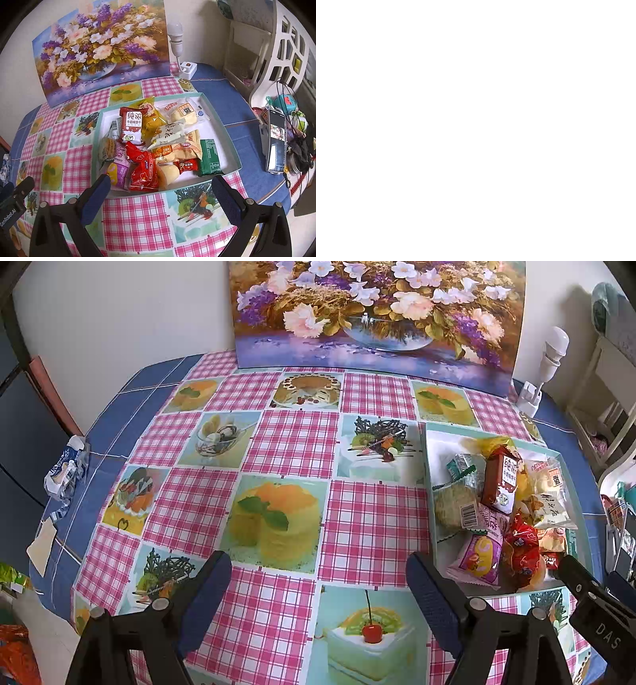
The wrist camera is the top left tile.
In this photo, does the shallow teal-rimmed tray at pixel <235, 160> lie less than 15 cm from the point the shot was taken from?
1. Yes
2. No
2
How far apart are the purple packet at pixel <118, 170> and the green packet at pixel <209, 158> in real space, point to point?
1. 31 cm
2. 17 cm
2
What's the distance to the bright red packet at pixel <143, 170> from the camera position?
1. 8 cm
2. 17 cm
2
distance from camera to the dark red biscuit pack at pixel <131, 126>?
1. 15 cm
2. 10 cm
3. 23 cm
3
depth of the white socket at pixel <188, 71> relative to the green packet at pixel <209, 158>, how much more
1. 32 cm
2. 5 cm
3. 9 cm
4. 17 cm
4
distance the shallow teal-rimmed tray at pixel <235, 160> and the point at <105, 69>
1. 10 cm
2. 5 cm
3. 50 cm
4. 23 cm
3
Looking at this photo, is the point at <243, 94> farther from the camera than the purple packet at pixel <118, 170>?
1. No
2. Yes
2
